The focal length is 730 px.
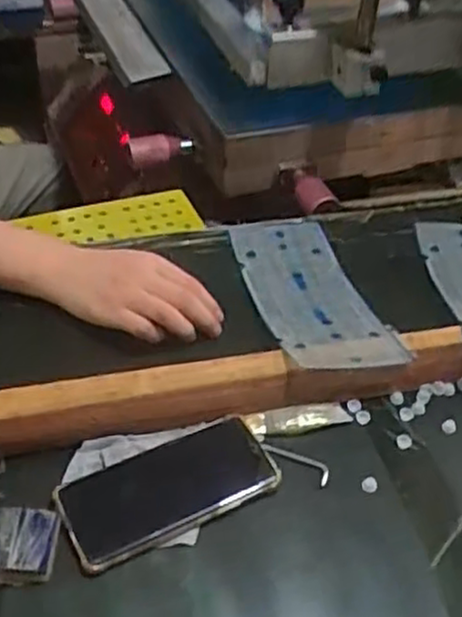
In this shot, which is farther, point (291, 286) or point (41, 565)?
point (291, 286)

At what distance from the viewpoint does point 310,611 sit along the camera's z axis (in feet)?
1.628

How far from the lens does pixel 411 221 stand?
2.666ft

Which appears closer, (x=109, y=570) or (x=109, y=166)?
(x=109, y=570)

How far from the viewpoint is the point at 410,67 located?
2.755 feet

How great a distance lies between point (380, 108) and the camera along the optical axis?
870mm

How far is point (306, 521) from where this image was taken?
1.789ft

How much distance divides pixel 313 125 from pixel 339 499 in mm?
491

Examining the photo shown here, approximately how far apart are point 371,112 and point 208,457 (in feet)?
1.649

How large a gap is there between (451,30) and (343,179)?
0.733ft

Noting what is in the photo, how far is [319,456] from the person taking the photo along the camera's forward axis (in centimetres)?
58.1

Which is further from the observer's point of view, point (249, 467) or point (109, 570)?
point (249, 467)

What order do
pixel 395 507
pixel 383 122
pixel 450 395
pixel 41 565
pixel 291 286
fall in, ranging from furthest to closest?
pixel 383 122 → pixel 291 286 → pixel 450 395 → pixel 395 507 → pixel 41 565

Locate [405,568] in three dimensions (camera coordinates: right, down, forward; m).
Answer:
(0.128, 0.190, 0.518)

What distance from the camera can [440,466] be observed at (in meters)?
0.588

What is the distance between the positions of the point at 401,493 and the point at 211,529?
15.4 cm

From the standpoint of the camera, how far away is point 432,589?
506 millimetres

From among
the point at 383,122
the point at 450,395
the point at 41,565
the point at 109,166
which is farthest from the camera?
the point at 109,166

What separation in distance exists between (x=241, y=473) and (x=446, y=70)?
558 millimetres

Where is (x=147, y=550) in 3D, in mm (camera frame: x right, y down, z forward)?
(-60, 174, 520)

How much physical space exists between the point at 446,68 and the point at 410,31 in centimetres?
7.4

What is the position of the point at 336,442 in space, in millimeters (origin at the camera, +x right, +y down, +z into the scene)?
(88, 111, 597)

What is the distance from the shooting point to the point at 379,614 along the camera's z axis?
493 mm
